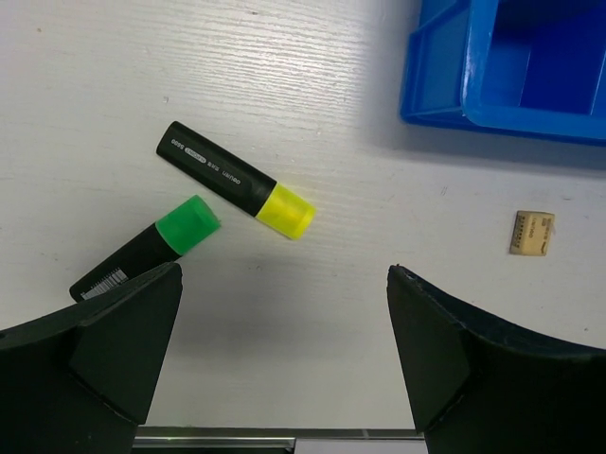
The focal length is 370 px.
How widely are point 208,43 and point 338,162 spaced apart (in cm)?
10.8

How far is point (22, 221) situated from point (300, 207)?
17.5 cm

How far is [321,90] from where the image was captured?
0.238 meters

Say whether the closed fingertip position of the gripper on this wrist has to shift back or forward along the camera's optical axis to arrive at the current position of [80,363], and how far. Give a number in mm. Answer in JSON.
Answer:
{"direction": "back", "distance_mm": 67}

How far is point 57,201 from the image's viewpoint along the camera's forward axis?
231 mm

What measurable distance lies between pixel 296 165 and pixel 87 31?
144 mm

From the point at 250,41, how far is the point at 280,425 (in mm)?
280

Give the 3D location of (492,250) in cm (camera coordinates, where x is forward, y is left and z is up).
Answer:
(28.3, -15.1, -1.5)

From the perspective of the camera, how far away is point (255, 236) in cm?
25.4

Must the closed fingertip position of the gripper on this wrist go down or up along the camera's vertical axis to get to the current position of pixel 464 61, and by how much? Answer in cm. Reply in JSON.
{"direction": "up", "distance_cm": 9.2}

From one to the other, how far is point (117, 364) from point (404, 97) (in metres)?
0.221

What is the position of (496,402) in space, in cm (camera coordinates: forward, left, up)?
(6.8, -3.7, -3.2)

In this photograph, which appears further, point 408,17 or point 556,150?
point 556,150

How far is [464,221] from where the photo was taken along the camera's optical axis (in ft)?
0.899

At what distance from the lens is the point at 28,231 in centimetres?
23.3

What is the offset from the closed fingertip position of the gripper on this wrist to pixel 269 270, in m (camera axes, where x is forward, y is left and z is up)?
(0.112, 0.013, -0.011)

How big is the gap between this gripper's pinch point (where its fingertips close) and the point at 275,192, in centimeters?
9.4

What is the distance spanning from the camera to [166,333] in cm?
13.5

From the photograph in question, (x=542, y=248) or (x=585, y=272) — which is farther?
(x=585, y=272)

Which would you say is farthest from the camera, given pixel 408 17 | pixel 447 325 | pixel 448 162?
pixel 448 162

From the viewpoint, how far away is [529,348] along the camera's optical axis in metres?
0.067

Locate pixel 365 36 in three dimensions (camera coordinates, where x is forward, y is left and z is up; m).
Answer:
(0.234, -0.044, 0.123)

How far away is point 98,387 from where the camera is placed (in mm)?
90

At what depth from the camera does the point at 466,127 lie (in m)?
0.246

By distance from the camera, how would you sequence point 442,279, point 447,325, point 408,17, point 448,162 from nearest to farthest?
1. point 447,325
2. point 408,17
3. point 448,162
4. point 442,279

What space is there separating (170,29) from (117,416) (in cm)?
20.8

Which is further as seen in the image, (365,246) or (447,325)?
(365,246)
